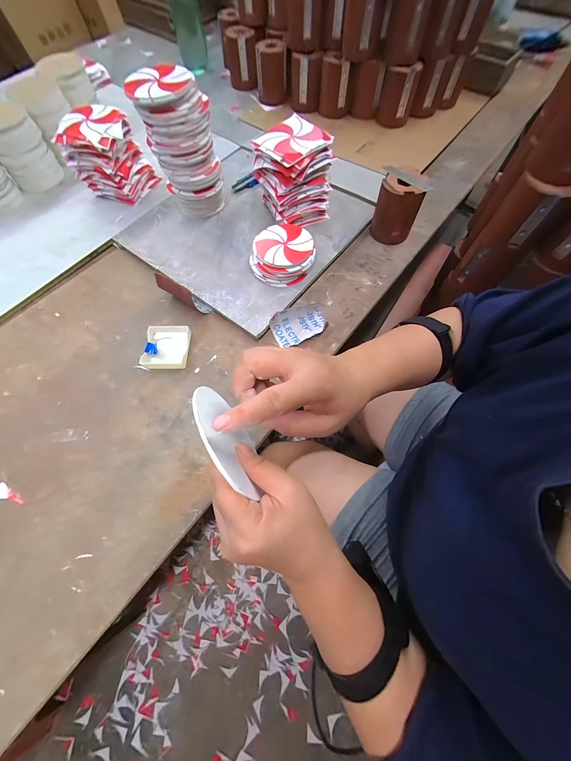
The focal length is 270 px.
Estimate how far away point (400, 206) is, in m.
0.48
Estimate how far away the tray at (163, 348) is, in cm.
46.2
